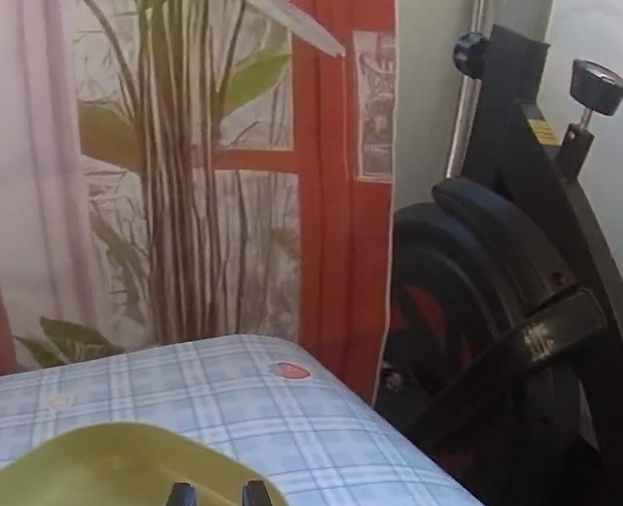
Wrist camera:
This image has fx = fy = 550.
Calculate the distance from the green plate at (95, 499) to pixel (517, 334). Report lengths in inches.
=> 16.4in
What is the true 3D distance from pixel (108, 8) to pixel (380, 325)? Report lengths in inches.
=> 16.5in
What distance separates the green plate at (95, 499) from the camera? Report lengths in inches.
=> 9.4in
